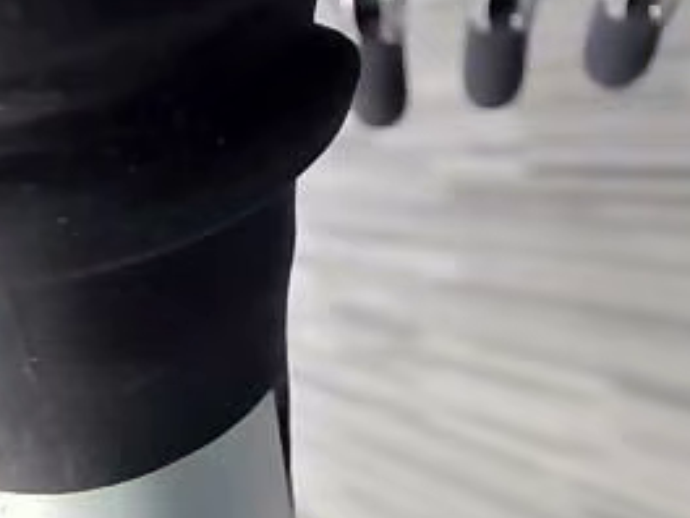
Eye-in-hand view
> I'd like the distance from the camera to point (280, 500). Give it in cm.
roughly 9.4 cm
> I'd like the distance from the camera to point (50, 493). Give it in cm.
roughly 7.8 cm
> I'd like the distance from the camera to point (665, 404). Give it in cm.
roughly 85.6 cm
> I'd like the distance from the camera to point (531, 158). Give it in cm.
roughly 88.7 cm
